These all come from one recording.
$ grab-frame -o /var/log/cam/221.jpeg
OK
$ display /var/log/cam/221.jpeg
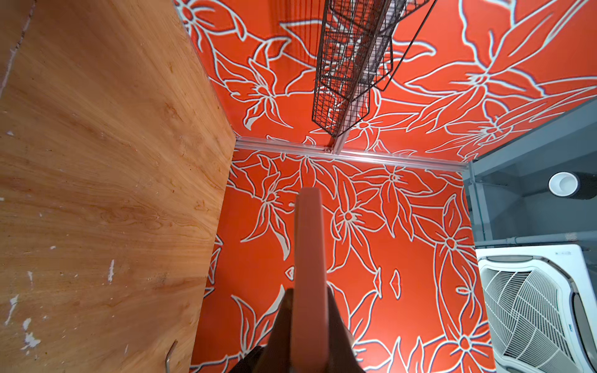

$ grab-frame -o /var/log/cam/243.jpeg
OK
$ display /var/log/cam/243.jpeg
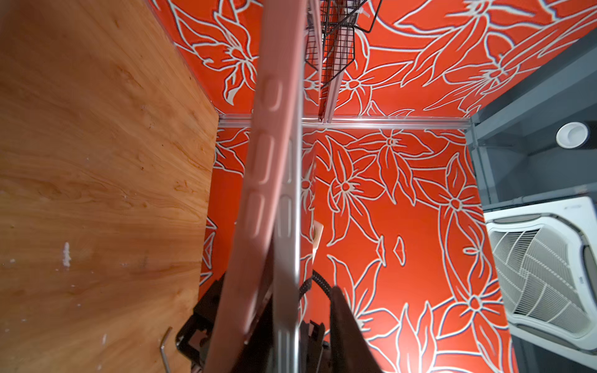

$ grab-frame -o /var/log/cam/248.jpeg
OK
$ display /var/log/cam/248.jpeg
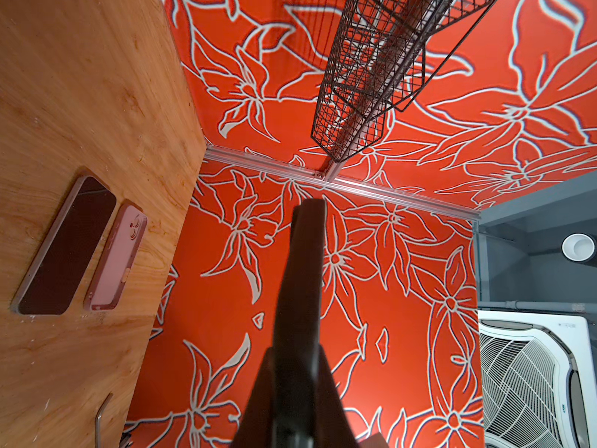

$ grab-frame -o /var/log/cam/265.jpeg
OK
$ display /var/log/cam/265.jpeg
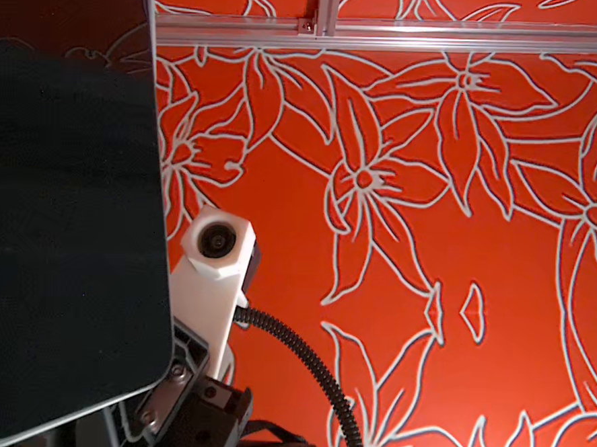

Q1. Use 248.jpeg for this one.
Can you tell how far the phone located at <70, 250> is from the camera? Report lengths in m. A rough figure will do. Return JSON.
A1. {"estimate_m": 0.28}

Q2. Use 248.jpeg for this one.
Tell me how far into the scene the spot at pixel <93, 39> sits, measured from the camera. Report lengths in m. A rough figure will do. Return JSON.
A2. {"estimate_m": 0.25}

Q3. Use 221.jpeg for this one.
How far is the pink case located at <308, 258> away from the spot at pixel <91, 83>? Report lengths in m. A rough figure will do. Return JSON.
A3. {"estimate_m": 0.33}

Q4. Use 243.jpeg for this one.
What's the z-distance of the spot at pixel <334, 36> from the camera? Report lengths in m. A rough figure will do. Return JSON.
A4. {"estimate_m": 0.47}

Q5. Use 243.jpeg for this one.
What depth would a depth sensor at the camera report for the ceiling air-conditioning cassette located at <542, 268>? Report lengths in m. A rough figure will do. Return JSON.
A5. {"estimate_m": 1.50}

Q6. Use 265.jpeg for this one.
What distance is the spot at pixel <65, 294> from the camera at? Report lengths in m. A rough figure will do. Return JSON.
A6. {"estimate_m": 0.13}

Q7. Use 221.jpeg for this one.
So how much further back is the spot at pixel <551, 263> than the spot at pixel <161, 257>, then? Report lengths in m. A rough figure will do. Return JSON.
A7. {"estimate_m": 1.05}

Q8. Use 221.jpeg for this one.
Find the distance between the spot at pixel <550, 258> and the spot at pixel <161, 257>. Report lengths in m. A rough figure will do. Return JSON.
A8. {"estimate_m": 2.30}

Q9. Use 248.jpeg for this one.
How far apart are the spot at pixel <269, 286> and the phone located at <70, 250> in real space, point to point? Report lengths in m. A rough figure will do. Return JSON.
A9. {"estimate_m": 0.52}

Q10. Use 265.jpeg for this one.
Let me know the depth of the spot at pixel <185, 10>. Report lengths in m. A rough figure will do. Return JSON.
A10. {"estimate_m": 0.75}

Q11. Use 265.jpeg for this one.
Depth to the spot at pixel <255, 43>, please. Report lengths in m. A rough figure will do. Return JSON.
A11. {"estimate_m": 0.78}

